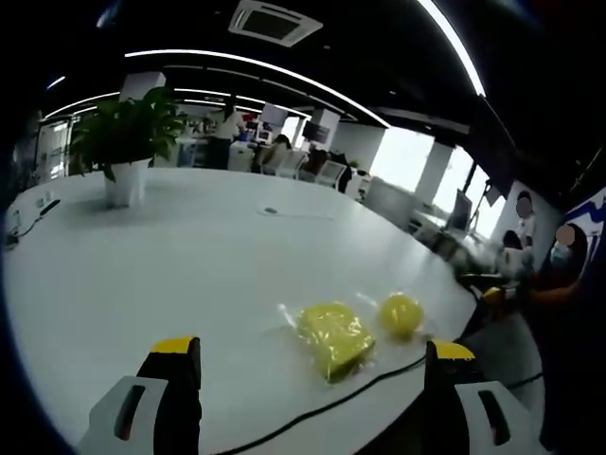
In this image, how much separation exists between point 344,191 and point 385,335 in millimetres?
3554

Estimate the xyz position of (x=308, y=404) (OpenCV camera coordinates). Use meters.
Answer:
(-0.006, 0.169, 0.168)

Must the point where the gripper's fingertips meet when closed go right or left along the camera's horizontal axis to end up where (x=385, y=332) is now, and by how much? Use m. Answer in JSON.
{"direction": "right", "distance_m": 0.125}

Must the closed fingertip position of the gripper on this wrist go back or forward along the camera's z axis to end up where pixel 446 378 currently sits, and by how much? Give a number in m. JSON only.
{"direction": "back", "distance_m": 0.066}

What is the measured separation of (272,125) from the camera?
3.09 meters

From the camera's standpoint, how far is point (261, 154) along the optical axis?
2.91 metres

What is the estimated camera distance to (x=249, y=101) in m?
5.37

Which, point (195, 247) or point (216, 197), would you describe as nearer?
point (195, 247)

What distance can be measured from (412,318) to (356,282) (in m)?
0.15

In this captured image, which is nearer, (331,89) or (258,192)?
(258,192)

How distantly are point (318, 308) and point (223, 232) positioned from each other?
0.942ft

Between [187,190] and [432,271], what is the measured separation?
899 mm

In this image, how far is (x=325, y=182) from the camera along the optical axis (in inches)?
127.15

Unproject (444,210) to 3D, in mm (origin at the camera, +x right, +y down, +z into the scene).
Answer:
(3064, -862, 3924)

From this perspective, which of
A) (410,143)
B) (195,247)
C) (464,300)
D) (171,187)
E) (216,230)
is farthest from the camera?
(410,143)

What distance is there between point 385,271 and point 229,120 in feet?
8.78

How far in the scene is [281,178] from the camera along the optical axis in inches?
44.52

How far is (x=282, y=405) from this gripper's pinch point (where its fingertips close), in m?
0.12

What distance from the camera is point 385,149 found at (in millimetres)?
4986

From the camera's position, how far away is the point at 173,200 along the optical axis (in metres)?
0.47

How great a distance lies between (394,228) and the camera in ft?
3.10

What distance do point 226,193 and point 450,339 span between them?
77.7cm

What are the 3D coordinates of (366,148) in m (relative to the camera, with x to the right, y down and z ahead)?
(1.613, -3.013, 5.411)

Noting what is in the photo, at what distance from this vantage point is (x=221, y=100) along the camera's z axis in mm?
4919

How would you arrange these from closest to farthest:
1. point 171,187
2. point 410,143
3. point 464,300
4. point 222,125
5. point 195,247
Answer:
point 195,247
point 464,300
point 171,187
point 222,125
point 410,143

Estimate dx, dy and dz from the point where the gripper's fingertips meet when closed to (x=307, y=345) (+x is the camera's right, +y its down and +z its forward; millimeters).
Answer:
(-6, 78, 118)

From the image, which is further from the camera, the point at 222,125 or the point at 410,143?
the point at 410,143
